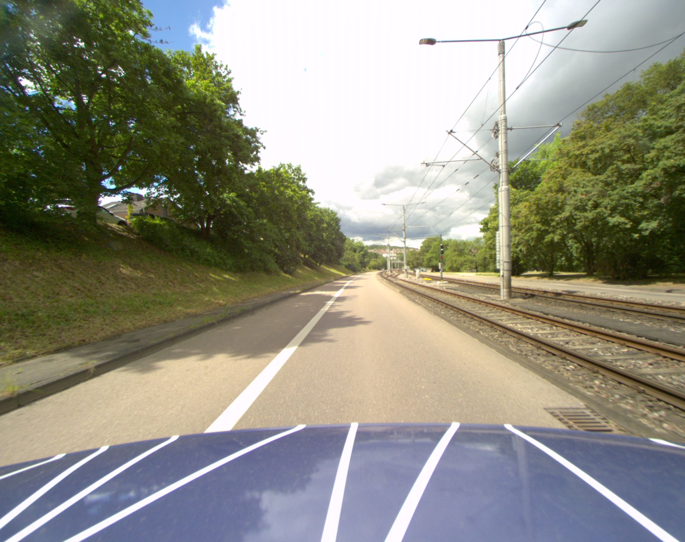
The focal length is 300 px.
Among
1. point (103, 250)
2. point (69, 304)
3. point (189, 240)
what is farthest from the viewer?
point (189, 240)

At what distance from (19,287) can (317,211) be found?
45.3 metres

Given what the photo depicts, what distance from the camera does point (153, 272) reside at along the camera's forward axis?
14.0 metres

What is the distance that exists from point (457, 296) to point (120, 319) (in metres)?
13.5

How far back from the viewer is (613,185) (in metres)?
18.2

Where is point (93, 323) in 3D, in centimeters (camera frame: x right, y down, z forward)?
(-641, 135, 800)

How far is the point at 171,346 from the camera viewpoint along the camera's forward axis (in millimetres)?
6778

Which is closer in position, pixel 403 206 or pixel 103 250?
pixel 103 250

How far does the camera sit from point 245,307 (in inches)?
528

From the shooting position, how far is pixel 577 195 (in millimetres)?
18351

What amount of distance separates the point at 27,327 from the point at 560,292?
19.4m

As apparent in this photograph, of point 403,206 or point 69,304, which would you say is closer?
point 69,304

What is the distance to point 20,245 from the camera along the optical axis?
10.5 meters

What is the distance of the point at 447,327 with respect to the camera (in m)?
8.13

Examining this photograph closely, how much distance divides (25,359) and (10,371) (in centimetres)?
42

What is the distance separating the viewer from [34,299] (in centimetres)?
812

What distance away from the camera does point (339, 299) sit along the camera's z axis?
1704 cm

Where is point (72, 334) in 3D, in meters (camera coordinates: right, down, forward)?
(-6.14, 1.45, 7.10)

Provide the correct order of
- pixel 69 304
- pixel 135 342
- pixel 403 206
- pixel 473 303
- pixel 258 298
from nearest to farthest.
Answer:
pixel 135 342 → pixel 69 304 → pixel 473 303 → pixel 258 298 → pixel 403 206

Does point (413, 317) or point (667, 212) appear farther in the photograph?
point (667, 212)

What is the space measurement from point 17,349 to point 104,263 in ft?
24.0

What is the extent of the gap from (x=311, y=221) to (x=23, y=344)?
45.4 meters

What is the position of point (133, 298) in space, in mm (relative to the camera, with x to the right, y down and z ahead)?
(-7130, 941, 10594)
